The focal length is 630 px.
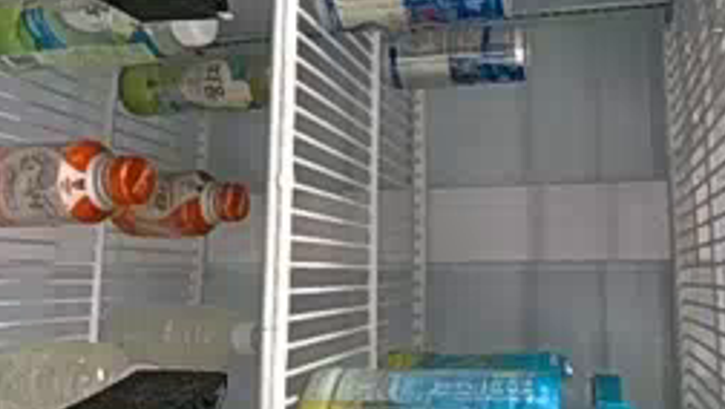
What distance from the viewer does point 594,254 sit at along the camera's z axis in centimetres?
64.2

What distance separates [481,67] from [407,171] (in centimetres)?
18.4

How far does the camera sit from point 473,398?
370 millimetres

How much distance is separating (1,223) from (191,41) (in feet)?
0.666

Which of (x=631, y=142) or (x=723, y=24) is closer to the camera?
(x=723, y=24)

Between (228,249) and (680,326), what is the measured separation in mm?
527

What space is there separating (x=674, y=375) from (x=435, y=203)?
1.034ft

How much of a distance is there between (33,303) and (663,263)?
59.9cm

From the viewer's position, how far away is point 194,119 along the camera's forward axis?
808mm

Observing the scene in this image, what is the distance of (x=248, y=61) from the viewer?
0.624m

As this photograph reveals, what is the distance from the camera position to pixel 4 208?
50.8cm

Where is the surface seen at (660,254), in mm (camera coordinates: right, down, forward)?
(311, 53, 617)

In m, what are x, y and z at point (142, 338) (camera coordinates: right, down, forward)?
(-0.202, 0.125, 0.623)

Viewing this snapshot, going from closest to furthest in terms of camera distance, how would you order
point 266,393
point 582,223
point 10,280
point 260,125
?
1. point 266,393
2. point 10,280
3. point 582,223
4. point 260,125

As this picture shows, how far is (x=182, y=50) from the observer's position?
1.665 feet

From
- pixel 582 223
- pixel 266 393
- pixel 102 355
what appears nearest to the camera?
pixel 266 393

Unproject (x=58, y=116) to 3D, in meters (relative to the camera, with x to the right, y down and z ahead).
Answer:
(-0.279, -0.083, 0.627)

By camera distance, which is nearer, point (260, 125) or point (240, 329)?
point (240, 329)

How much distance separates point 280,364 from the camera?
0.383 m

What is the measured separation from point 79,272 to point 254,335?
0.180 m

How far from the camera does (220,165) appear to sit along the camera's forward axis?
31.88 inches

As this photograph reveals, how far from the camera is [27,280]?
0.601 meters
